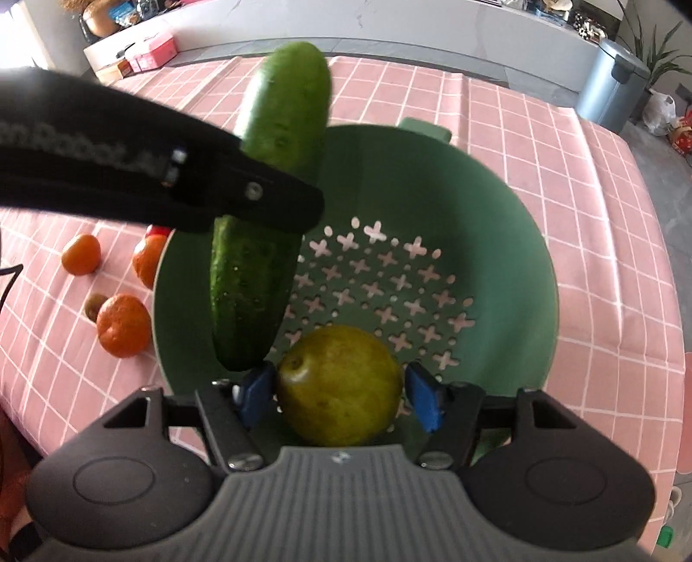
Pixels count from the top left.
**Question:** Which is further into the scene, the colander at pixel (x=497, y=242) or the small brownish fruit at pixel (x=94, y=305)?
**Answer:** The small brownish fruit

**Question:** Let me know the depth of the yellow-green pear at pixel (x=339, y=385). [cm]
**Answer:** 11.9cm

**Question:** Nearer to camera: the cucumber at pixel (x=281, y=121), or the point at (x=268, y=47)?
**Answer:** The cucumber at pixel (x=281, y=121)

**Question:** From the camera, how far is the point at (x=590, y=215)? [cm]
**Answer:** 24.3cm

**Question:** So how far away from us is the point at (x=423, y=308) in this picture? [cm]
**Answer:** 21.0cm

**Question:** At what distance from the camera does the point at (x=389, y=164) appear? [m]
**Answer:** 0.192m

